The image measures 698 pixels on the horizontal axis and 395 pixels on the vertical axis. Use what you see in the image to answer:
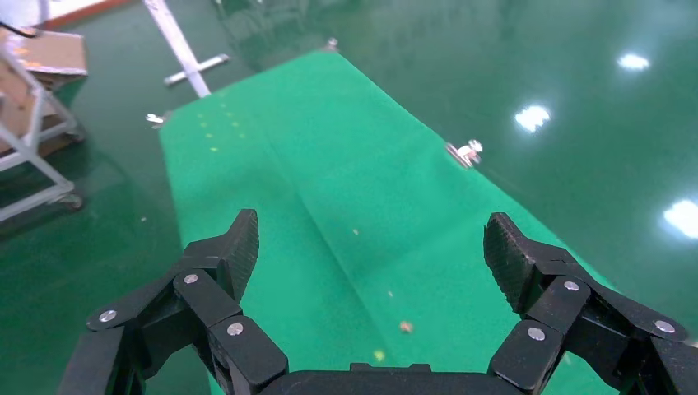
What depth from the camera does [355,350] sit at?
1.926 ft

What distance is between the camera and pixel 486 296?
0.59 m

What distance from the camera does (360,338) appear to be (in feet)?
1.97

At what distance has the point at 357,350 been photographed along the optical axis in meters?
0.59

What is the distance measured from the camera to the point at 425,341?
574mm

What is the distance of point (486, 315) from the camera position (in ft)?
1.89
